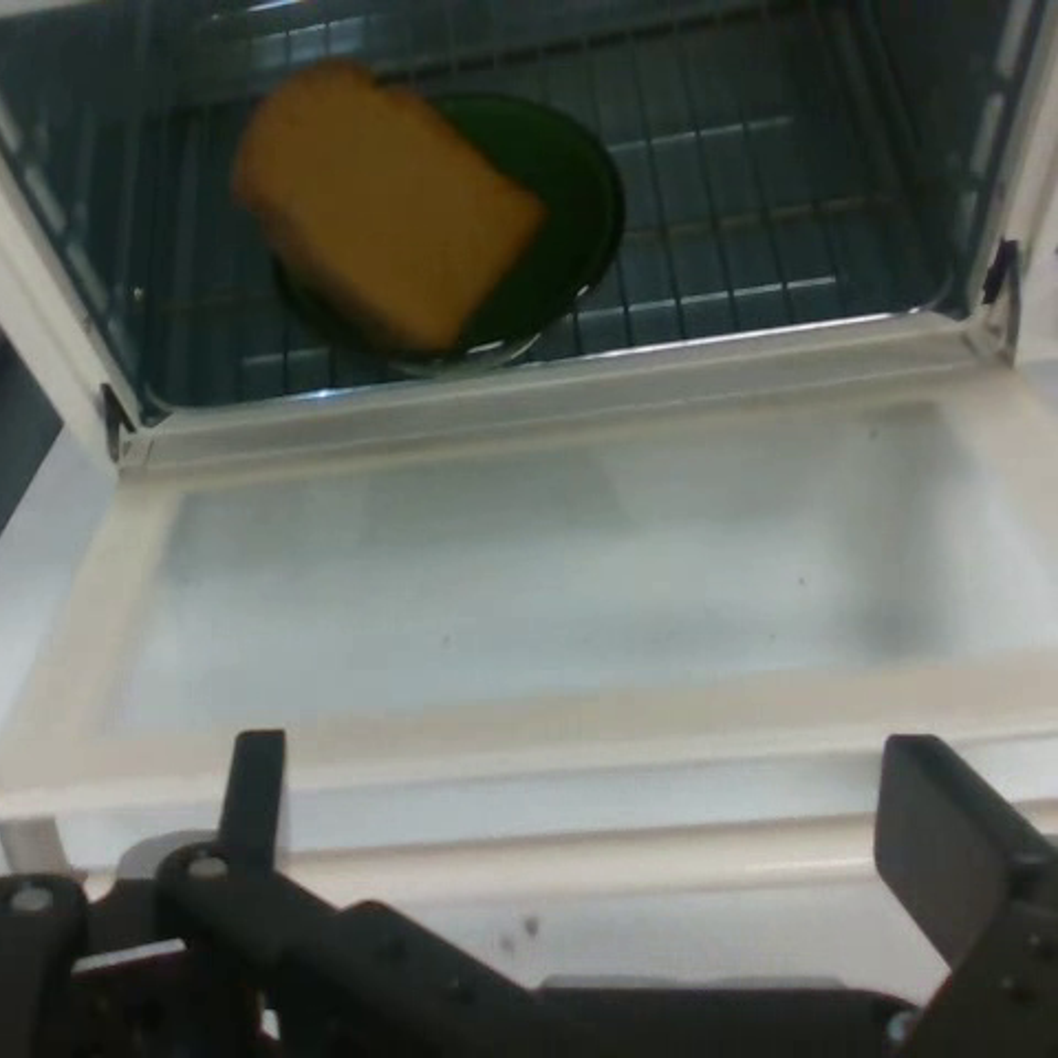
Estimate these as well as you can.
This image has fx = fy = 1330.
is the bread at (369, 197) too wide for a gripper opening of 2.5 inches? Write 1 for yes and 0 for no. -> 1
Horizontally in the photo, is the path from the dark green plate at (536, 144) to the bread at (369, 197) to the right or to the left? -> left
